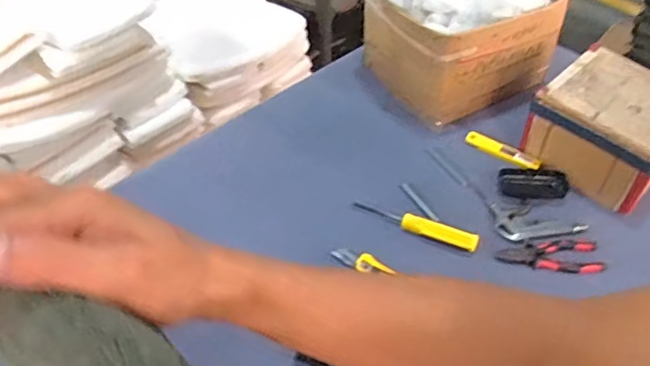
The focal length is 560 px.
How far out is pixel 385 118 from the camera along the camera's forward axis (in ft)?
3.357

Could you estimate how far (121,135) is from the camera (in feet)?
4.837

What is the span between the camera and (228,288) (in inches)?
12.01

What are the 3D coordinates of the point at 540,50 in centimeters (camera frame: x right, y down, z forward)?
(40.0, -24.5, 99.6)

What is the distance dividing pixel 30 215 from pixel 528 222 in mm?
732

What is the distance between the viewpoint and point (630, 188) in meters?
0.833

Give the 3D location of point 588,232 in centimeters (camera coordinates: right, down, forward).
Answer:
(40.6, 7.6, 83.2)

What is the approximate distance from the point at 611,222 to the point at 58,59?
113.6 cm

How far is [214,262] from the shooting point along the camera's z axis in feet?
1.019

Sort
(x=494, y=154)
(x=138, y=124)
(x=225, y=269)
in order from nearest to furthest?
(x=225, y=269), (x=494, y=154), (x=138, y=124)

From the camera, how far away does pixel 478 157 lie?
3.162ft

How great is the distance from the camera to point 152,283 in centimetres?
27.3

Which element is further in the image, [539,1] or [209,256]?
[539,1]

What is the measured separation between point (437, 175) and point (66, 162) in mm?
930

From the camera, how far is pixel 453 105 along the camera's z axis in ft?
3.337

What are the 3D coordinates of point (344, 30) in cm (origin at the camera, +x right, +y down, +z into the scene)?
(8.2, -60.4, 220.7)

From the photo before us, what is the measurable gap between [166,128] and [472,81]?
35.19 inches

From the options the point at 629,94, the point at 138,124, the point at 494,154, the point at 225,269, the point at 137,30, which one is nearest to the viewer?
the point at 225,269

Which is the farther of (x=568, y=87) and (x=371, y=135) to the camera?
(x=371, y=135)

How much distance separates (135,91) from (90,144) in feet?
0.538

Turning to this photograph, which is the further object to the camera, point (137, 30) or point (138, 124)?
point (138, 124)

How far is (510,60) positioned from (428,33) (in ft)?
0.625

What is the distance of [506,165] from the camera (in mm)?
950
